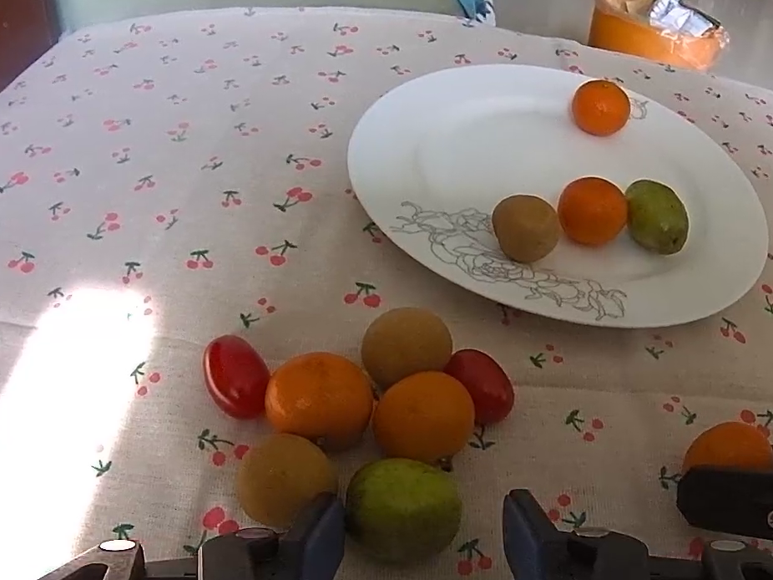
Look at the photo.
**Question:** If the gripper were directly over the orange @ <728, 447> but should be over the brown kiwi, which way should it shift to correct the error, right or left?
**Answer:** Left

**Question:** In the camera image, which way does the gripper travel when it goes straight from the brown kiwi over to the green fruit @ <659, 215>: left or right?
**Answer:** Right

**Question:** If this photo were rotated 360 degrees, which side would the orange @ <728, 447> be on, left or right?
**Answer:** Right

**Question:** Sweeping a ruler's edge bottom-to-top across the picture, which object does it meet first, the orange @ <728, 447> or the brown kiwi?
**Answer:** The orange

